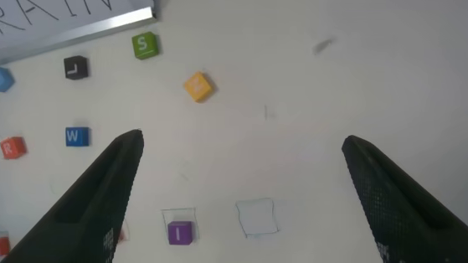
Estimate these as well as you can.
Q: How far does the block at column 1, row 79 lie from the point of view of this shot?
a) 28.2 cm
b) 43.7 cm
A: b) 43.7 cm
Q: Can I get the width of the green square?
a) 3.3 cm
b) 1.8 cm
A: a) 3.3 cm
